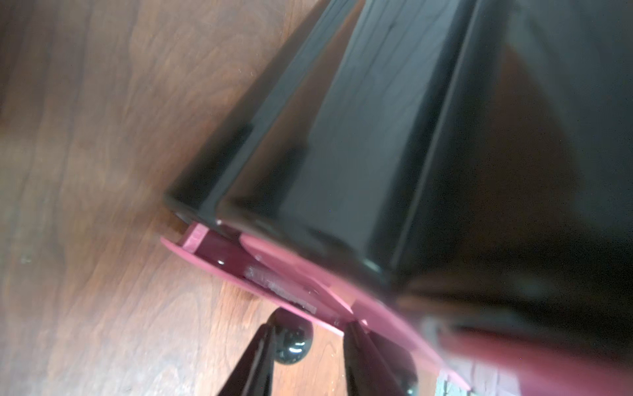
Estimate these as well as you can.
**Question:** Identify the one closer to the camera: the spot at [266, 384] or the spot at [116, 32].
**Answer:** the spot at [266, 384]

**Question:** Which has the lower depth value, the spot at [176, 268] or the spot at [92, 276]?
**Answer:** the spot at [92, 276]

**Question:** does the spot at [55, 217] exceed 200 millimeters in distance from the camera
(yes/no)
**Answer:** no

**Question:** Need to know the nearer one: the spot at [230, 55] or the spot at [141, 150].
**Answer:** the spot at [141, 150]

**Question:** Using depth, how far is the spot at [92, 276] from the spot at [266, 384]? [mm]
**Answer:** 88 millimeters

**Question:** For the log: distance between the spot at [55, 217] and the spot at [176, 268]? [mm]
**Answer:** 51 millimeters

